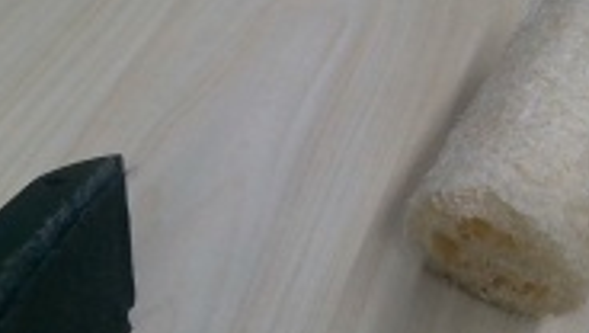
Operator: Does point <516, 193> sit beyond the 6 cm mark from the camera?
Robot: yes
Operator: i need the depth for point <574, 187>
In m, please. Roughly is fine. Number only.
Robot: 0.15
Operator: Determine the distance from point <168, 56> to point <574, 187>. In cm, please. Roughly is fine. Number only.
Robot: 14
